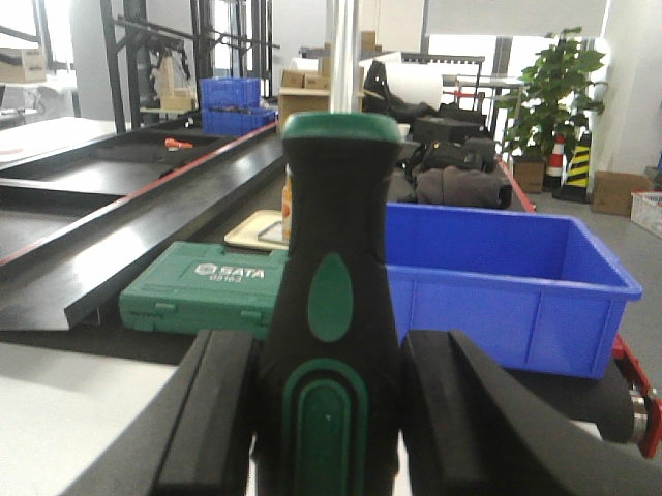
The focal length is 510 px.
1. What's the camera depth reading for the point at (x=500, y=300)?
It's 31.7 in away.
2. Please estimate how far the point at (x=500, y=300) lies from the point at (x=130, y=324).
It comes to 25.2 in.
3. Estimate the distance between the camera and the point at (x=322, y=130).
3.8 in.
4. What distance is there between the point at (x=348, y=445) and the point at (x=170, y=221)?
My estimate is 54.5 in.
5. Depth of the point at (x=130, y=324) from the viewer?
Estimated at 36.7 in.
